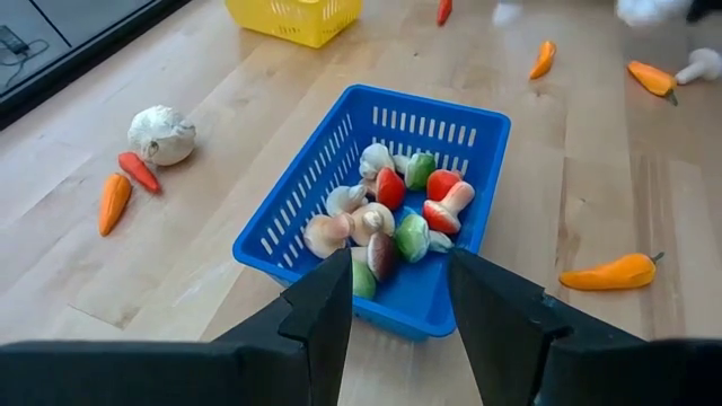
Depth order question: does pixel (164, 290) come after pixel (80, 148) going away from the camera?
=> nope
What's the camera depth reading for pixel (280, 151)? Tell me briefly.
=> Around 30.6 centimetres.
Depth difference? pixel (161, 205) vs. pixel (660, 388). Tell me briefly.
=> 23.8 centimetres more distance.
